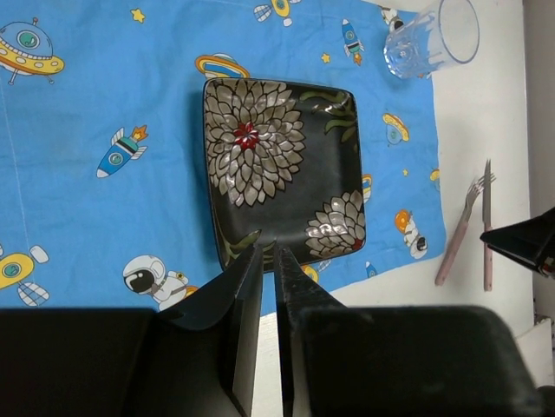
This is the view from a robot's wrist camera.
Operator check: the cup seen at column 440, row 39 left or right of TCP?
Right.
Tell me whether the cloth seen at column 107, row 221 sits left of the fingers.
Yes.
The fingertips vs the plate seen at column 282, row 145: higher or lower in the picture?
Lower.
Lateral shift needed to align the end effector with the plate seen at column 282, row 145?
Right 0.9 cm.
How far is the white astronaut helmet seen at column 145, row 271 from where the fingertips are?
20.0 cm.
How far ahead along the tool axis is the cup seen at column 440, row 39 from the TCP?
32.1 cm.
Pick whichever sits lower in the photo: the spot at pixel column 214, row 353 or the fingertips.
The spot at pixel column 214, row 353.
